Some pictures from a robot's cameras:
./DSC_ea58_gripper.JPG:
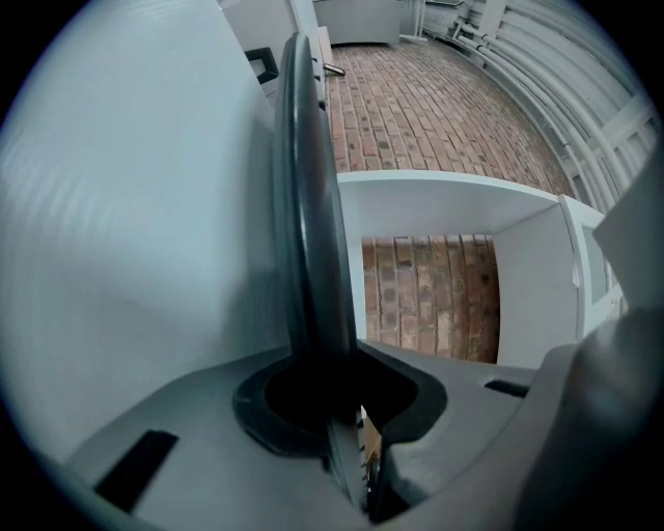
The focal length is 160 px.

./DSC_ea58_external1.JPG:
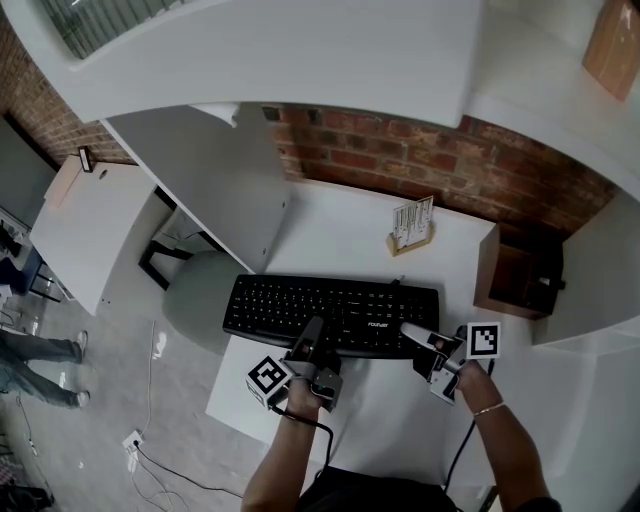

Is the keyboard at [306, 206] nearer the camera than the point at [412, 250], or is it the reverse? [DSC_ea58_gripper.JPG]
the keyboard at [306, 206]

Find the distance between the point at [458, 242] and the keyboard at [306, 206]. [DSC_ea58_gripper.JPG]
55.4 centimeters

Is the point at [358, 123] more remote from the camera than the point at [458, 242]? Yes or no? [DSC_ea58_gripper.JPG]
yes

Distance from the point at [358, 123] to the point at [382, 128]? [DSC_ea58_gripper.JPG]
10.5 centimeters

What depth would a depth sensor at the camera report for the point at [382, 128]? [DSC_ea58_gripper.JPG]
52.8 centimeters

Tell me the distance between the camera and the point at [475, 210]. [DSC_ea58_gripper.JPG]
22.2 centimeters

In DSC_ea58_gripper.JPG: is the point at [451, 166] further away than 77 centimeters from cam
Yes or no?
no

